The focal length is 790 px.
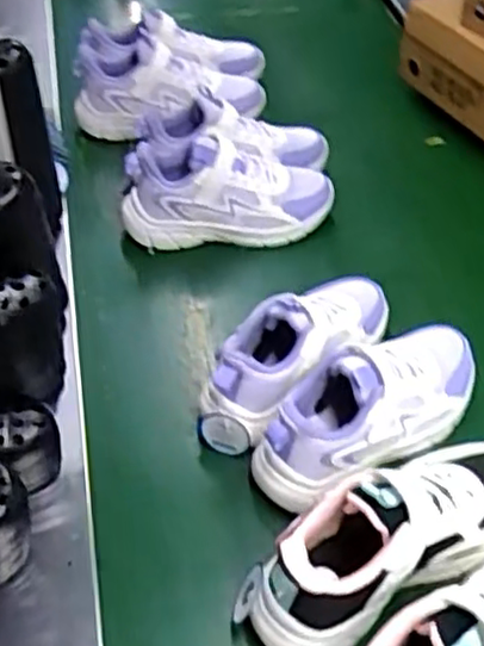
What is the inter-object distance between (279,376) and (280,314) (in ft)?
0.182

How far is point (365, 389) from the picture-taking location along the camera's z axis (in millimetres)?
650

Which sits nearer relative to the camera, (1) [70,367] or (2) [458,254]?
(1) [70,367]

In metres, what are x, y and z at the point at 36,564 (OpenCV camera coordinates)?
(-0.164, 0.192, 0.643)

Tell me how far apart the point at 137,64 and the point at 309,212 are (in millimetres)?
328

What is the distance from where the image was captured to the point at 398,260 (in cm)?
93.6

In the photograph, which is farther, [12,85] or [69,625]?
[12,85]

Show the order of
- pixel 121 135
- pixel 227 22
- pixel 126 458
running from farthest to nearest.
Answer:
1. pixel 227 22
2. pixel 121 135
3. pixel 126 458

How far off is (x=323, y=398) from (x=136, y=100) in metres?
0.523

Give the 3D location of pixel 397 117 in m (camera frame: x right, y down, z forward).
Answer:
(0.216, -0.287, 1.090)

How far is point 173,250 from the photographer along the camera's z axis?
35.86 inches

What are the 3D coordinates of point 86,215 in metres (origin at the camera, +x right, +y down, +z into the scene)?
(-0.186, -0.129, 0.939)

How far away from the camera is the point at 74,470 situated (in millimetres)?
699

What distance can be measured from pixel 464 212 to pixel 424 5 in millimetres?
287

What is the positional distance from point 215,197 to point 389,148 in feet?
0.995

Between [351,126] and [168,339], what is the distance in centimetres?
43.5

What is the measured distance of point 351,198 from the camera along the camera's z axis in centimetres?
99.8

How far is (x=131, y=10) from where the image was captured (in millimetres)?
1559

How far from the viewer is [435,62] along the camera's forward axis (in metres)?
1.059

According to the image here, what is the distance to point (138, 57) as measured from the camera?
102.8 centimetres

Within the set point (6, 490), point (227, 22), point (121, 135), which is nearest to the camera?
point (6, 490)

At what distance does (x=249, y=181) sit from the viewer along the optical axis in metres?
0.882

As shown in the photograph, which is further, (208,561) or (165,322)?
(165,322)
